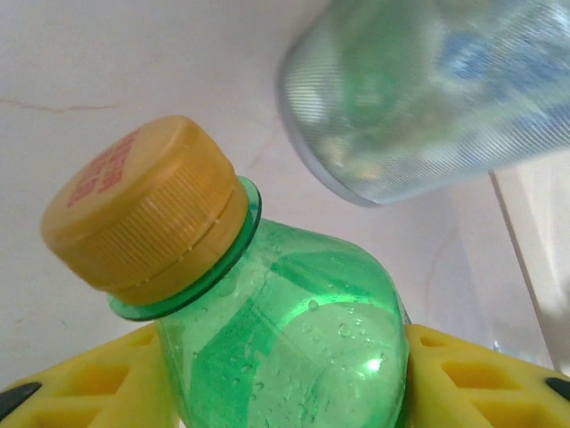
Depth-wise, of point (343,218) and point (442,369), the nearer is point (442,369).
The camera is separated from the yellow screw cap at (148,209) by 2.4 inches.
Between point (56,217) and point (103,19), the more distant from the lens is point (103,19).
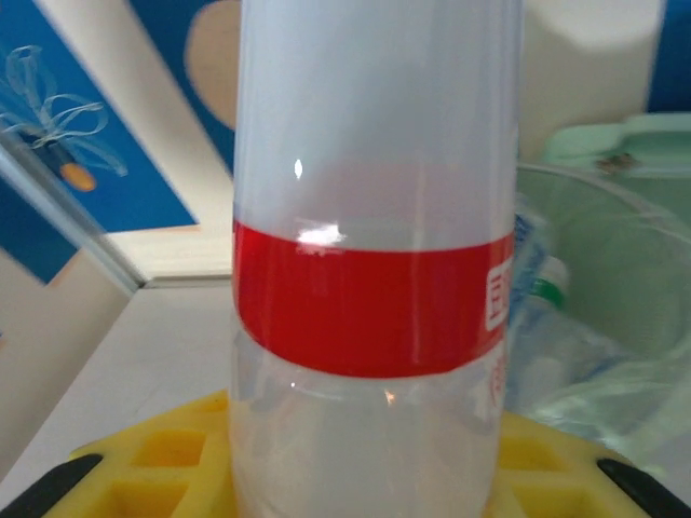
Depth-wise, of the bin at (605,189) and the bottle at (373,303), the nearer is the bottle.
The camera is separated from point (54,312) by 31.7 inches.
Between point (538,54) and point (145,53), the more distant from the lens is point (145,53).
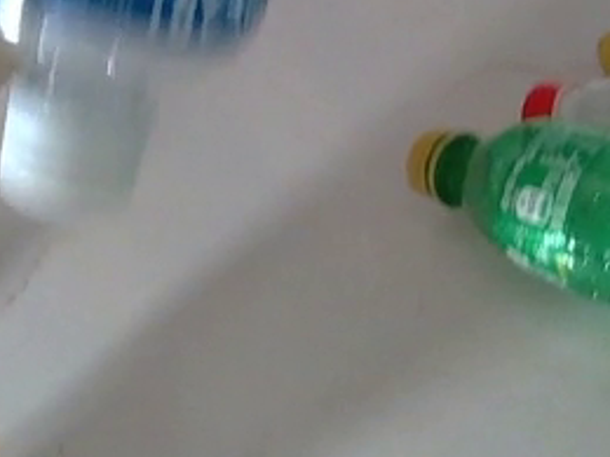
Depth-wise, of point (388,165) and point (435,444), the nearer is point (435,444).
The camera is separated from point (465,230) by 15.8 inches.
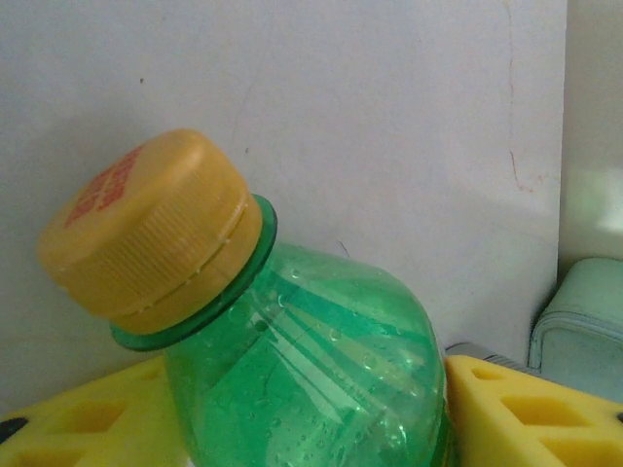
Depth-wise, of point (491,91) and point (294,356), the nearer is point (294,356).
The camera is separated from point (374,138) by 4.7 inches.
